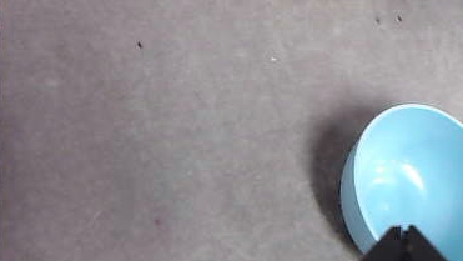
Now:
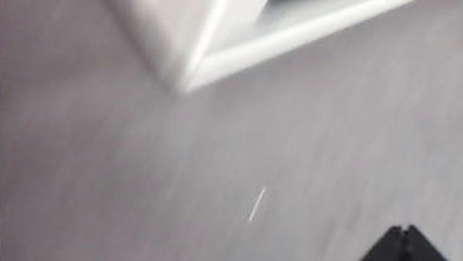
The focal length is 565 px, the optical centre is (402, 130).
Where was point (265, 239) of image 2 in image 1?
[332, 8]
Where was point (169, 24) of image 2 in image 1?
out of view
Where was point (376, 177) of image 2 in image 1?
[421, 7]
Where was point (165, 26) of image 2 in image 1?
out of view
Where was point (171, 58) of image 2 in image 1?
out of view
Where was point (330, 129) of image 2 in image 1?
out of view
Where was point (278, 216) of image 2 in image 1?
out of view
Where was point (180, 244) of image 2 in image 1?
out of view
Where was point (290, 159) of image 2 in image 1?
out of view
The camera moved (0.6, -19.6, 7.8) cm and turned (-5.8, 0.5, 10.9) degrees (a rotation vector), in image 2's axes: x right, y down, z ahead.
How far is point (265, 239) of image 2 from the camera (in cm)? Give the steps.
Match in image 1: (332, 8)
Lens distortion: small
Without the rotation = (332, 8) rotated by (5.8, -0.5, -10.9) degrees = (297, -37)
Shift in y = -37 - 239 = -276 px
Pixels from centre = -37 - 130 = -167 px
Depth = (focal length × move down - pixels from centre × move ahead) / shift = (565 × (-19.6) - (-167) × 7.8) / (-276) = (-11074 - (-1302.6)) / (-276) = -9771.4 / (-276) = 35.4 cm
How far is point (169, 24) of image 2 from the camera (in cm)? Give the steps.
Match in image 1: out of view, so can't triangulate
Estimated depth ≈ 32.5 cm
